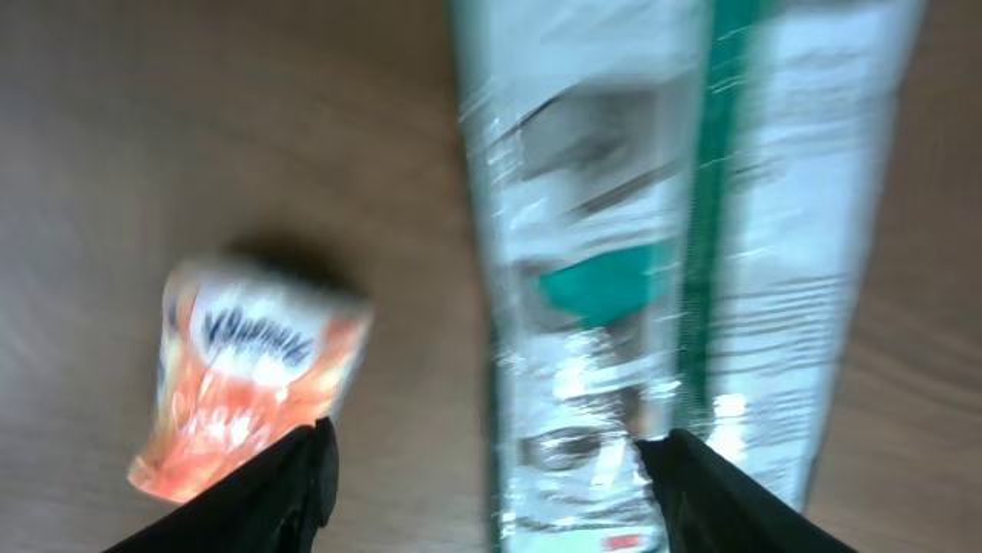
Prompt: What lateral offset do the fingertips have to make up to be aligned with the orange packet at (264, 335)? No need to be exact.
Response: It's 0.06 m to the left.

Prompt: How far does the arm still need to advance before the fingertips are even with the orange packet? No need to be exact.
Response: 0.05 m.

